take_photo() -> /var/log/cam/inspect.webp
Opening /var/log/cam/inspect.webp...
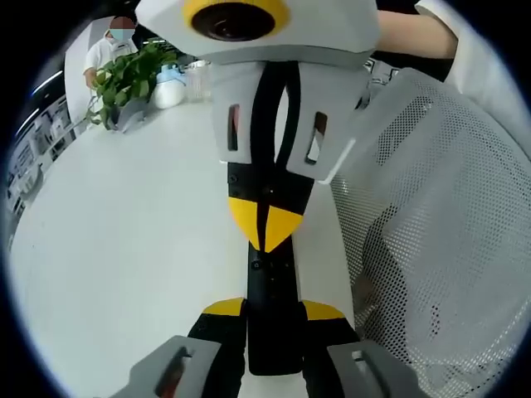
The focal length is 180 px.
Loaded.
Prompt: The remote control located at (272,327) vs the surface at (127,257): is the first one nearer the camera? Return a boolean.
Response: True

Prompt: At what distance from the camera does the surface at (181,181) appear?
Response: 20.6 centimetres.

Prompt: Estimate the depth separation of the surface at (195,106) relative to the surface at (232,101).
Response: 33.6 centimetres.

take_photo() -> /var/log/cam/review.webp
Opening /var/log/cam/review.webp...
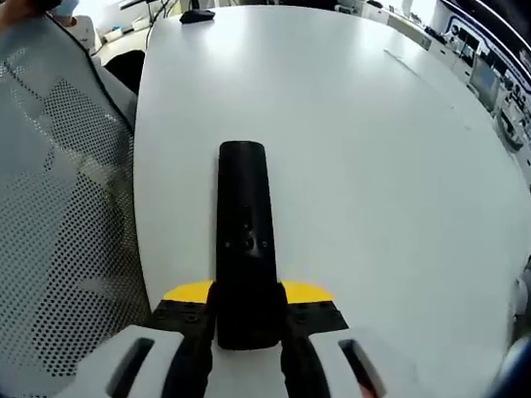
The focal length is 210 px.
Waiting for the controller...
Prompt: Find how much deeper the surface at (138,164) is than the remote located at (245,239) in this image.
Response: 3.3 centimetres.

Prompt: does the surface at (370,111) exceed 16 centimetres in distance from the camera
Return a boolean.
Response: True

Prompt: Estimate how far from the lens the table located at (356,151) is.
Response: 18.6 centimetres.

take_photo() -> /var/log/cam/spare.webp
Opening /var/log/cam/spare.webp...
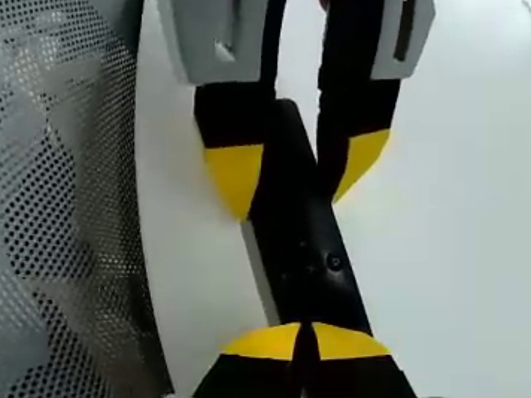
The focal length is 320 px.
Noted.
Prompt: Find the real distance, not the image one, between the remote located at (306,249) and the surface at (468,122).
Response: 16.7 centimetres.

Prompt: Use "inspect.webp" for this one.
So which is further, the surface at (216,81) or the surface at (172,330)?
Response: The surface at (172,330).

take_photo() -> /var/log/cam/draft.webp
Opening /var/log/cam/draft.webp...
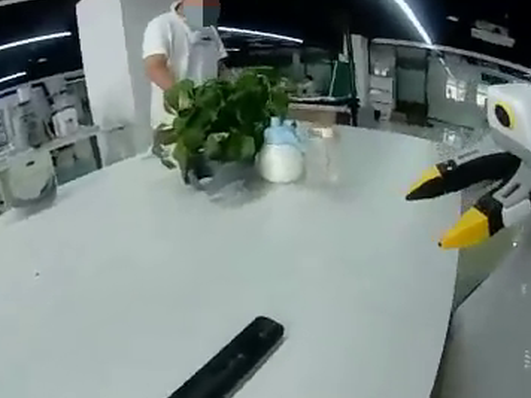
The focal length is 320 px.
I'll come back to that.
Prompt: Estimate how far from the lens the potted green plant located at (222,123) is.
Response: 71.4 centimetres.

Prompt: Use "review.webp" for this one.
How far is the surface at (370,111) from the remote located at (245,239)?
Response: 22.2 centimetres.

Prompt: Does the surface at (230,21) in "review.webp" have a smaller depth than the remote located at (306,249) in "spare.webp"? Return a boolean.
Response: False

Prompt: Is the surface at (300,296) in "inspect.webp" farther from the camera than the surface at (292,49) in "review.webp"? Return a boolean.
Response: False

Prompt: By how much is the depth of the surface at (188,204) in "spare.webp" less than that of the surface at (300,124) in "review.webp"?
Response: 4.8 centimetres.

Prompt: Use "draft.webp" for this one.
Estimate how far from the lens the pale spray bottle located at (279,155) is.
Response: 74.2 centimetres.

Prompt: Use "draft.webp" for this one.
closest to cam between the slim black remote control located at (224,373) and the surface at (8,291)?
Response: The slim black remote control located at (224,373).

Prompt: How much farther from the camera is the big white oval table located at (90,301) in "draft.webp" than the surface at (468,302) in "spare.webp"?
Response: 22.2 centimetres.

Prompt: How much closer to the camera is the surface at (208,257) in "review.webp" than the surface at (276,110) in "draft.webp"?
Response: 63.6 centimetres.

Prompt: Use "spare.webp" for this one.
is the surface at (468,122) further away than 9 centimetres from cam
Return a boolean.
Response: True

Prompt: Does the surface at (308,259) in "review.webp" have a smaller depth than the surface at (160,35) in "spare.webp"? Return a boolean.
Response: True

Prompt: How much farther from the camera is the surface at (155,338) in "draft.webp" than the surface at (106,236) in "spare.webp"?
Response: 17.3 centimetres.

